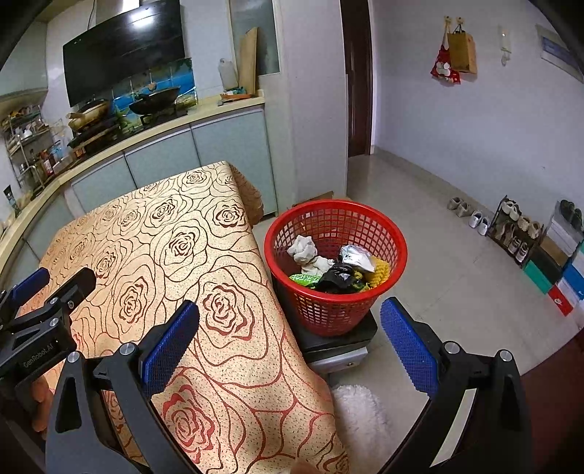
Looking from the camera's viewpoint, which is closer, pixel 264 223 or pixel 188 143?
pixel 188 143

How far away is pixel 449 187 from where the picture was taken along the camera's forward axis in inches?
61.03

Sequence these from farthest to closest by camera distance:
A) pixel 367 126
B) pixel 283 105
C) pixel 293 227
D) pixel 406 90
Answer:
pixel 367 126, pixel 406 90, pixel 283 105, pixel 293 227

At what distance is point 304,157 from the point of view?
1002 mm

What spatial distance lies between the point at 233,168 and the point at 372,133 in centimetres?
208.2

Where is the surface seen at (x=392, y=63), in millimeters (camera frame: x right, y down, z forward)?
(952, -1632, 1442)

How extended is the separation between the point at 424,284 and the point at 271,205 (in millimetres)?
1023

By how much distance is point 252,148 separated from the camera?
1126 millimetres

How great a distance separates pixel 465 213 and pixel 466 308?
85.1 cm

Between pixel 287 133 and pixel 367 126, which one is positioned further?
pixel 367 126

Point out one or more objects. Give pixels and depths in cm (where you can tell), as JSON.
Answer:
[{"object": "doorway", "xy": [360, 91], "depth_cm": 177.6}, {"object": "rack", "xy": [511, 230]}, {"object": "red mesh basket", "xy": [336, 255]}, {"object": "white fluffy mat", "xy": [360, 419], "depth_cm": 22.0}]

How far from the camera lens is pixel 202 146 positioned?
3.266 feet

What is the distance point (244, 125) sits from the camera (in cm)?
102.7

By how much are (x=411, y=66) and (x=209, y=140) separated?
5.893ft

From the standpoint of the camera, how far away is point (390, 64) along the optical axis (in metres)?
1.47

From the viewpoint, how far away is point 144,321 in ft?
0.74

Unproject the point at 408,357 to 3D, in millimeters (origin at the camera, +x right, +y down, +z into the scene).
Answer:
(50, 49, 75)

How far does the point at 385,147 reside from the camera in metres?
2.11
